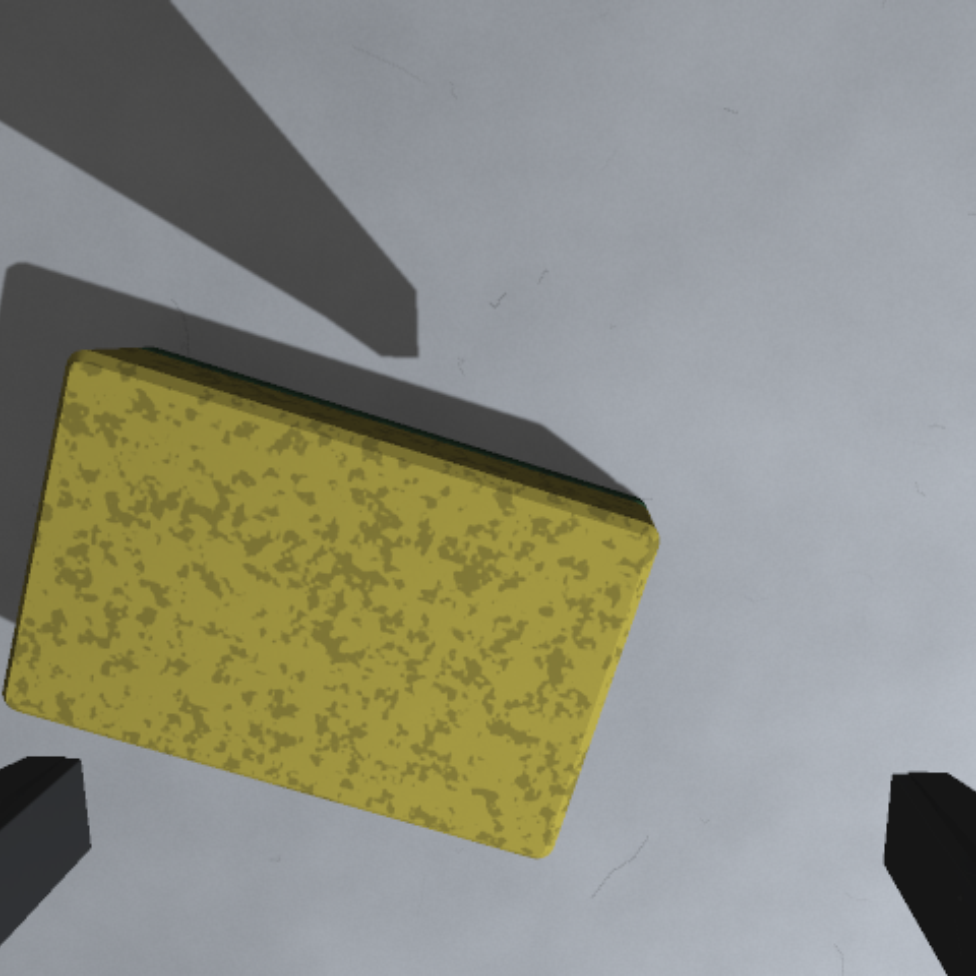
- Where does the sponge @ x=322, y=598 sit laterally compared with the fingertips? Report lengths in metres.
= left: 0.037
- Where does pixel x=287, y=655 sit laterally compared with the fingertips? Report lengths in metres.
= left: 0.044
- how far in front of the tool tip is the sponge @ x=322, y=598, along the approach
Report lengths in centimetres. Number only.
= 5.9
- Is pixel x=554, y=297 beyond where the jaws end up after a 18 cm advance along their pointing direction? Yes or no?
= no
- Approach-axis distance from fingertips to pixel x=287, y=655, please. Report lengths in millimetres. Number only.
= 59
